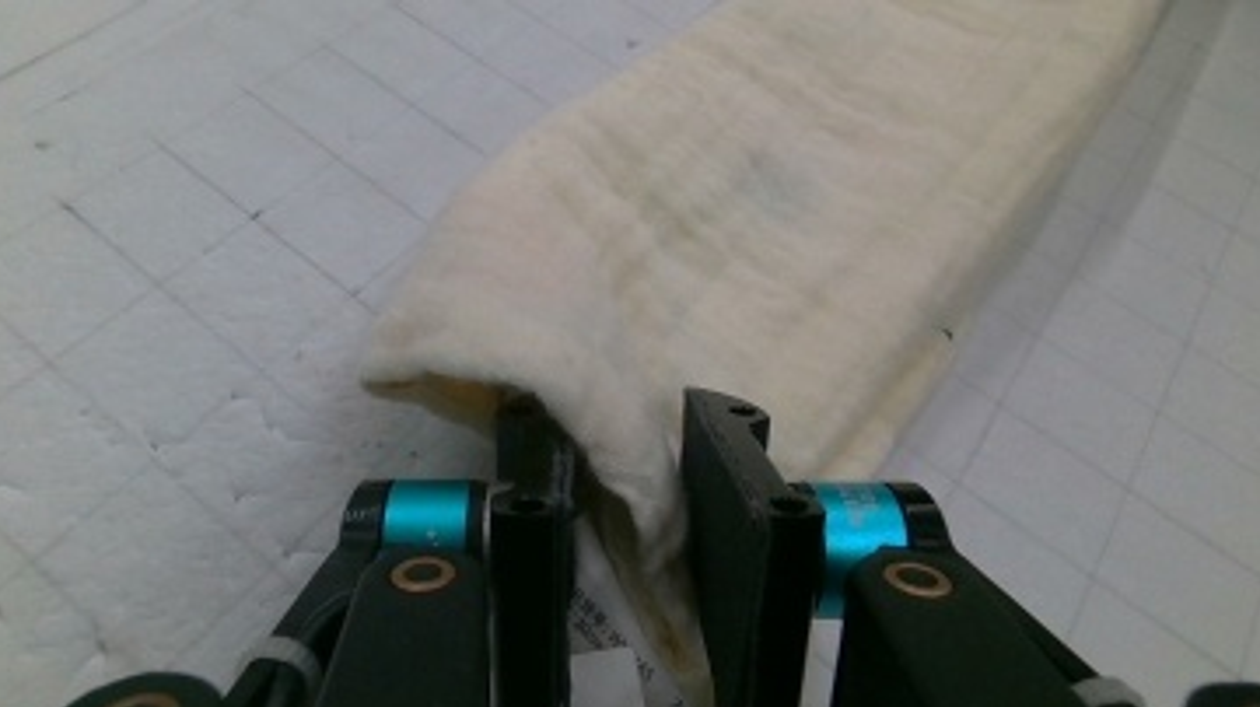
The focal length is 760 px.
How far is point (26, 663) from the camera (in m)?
0.095
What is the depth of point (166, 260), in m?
0.125
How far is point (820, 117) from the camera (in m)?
0.139
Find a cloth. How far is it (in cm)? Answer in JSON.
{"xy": [740, 232], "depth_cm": 11.5}
